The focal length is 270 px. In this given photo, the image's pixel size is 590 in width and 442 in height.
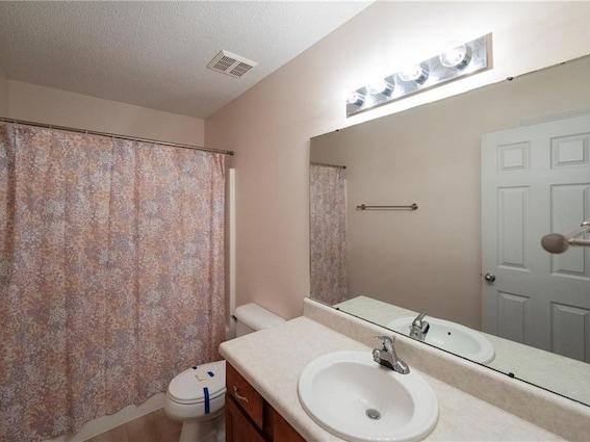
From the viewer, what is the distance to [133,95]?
219cm

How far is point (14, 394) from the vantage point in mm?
1511

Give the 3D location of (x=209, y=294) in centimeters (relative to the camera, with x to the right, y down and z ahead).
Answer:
(-70, 61, 221)

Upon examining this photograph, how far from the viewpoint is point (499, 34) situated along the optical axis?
2.93ft

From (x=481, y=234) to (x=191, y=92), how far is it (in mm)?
2168

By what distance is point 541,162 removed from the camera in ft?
2.68

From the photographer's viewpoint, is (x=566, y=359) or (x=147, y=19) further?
(x=147, y=19)

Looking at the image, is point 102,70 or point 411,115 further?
point 102,70

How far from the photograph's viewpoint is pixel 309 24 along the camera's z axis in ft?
4.55

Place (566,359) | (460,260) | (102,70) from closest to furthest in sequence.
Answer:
(566,359) → (460,260) → (102,70)

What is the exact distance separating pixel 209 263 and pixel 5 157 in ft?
4.42

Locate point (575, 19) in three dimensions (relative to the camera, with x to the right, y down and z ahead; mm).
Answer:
(791, -568, 761)

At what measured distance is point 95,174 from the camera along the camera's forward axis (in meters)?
1.75

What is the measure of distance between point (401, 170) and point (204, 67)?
1443mm

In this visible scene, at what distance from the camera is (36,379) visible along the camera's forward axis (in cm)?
158

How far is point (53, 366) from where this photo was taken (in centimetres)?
163

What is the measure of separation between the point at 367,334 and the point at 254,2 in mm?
1597

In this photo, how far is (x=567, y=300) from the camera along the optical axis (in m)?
0.79

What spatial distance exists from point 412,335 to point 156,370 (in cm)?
185

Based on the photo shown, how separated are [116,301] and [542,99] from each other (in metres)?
2.38

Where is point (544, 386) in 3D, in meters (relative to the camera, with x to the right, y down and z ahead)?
(0.72, 0.48, 0.78)

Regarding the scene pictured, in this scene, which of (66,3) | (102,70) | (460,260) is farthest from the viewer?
(102,70)
